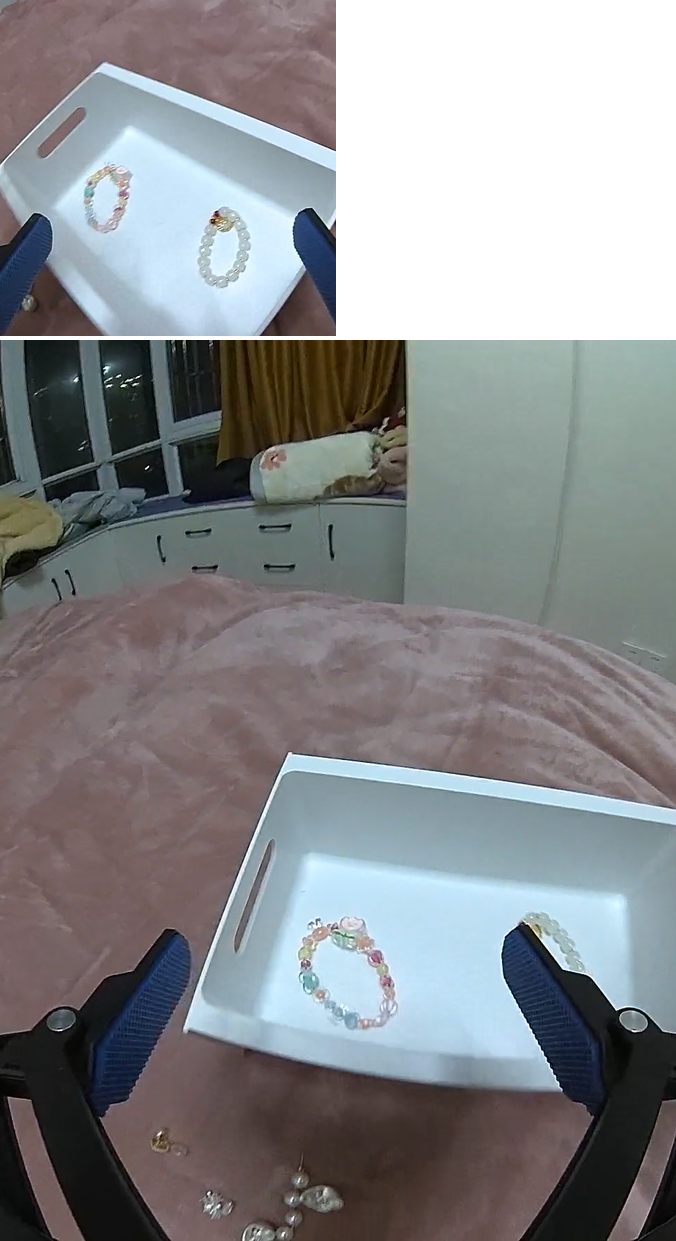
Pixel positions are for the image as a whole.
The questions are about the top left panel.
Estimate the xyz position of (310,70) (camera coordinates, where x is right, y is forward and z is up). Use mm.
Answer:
(180, 329, 118)

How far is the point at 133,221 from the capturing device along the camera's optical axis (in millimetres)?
322

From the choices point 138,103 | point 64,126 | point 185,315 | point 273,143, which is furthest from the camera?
point 64,126

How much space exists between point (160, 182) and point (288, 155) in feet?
0.552

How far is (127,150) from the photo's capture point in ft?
1.247

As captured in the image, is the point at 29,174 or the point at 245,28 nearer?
the point at 29,174

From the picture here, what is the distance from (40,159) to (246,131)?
23.5 centimetres

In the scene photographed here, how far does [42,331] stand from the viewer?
0.894 ft

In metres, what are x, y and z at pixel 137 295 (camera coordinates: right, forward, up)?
(-0.030, 0.274, -0.126)

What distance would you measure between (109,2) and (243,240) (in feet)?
1.884

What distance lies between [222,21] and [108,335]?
18.69 inches

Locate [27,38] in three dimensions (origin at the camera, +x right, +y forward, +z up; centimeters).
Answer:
(-31.8, 56.7, 28.0)

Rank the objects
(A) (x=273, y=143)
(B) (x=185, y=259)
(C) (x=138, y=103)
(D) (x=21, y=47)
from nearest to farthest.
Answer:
(A) (x=273, y=143), (B) (x=185, y=259), (C) (x=138, y=103), (D) (x=21, y=47)

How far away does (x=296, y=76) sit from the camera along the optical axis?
1.097ft

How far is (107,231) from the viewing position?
32.4cm

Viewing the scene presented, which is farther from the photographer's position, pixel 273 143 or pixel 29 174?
pixel 29 174

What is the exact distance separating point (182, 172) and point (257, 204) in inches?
3.68

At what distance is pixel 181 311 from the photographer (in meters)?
0.254

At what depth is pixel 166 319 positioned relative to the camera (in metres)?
0.254

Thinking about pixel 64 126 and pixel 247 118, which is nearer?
pixel 247 118

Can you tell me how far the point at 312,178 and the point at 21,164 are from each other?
0.291 m

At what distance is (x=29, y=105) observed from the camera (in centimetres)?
47.0

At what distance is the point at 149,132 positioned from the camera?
36.3 centimetres
